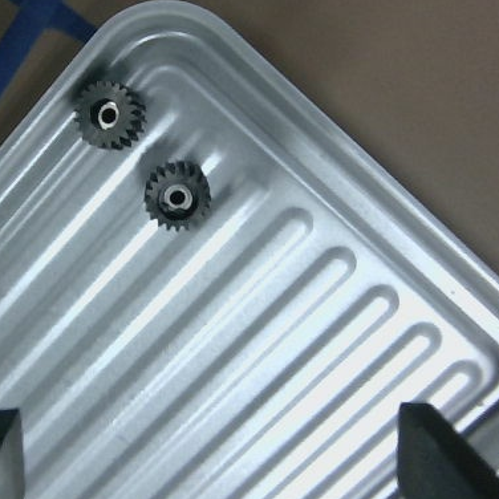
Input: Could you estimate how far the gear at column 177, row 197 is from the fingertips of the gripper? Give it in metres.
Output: 0.073m.
